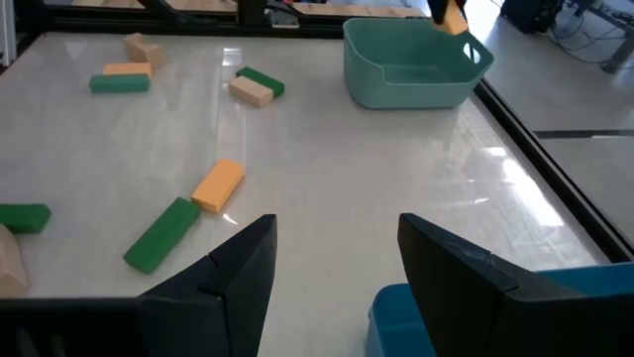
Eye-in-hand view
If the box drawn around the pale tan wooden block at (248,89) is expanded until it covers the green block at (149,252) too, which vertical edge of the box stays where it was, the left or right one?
right
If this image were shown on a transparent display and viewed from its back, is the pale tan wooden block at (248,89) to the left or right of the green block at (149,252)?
left
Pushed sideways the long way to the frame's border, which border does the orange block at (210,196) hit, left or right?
right
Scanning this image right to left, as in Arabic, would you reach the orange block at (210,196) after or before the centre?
after
